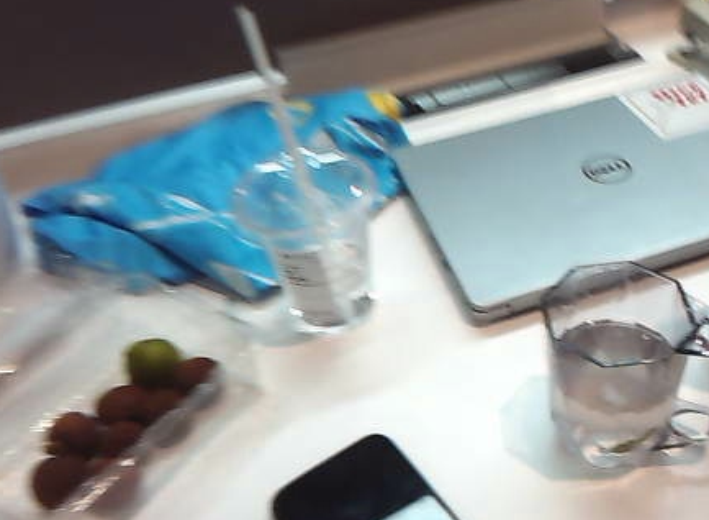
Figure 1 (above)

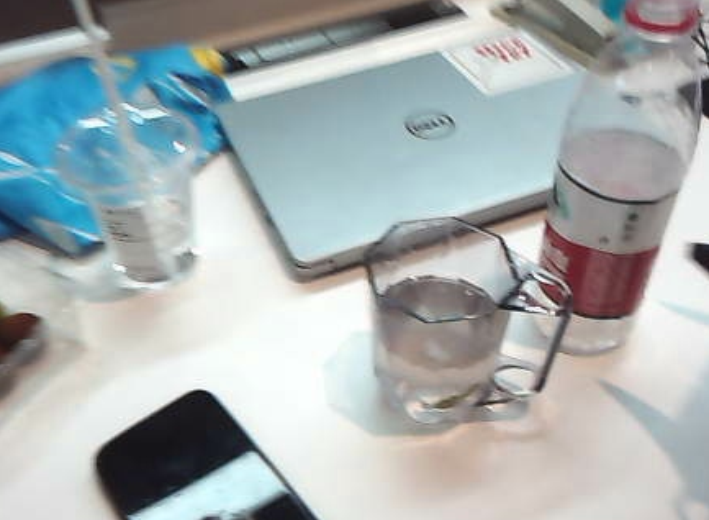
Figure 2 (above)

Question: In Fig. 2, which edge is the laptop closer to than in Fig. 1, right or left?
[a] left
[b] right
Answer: a

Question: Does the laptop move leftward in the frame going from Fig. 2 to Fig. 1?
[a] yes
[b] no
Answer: b

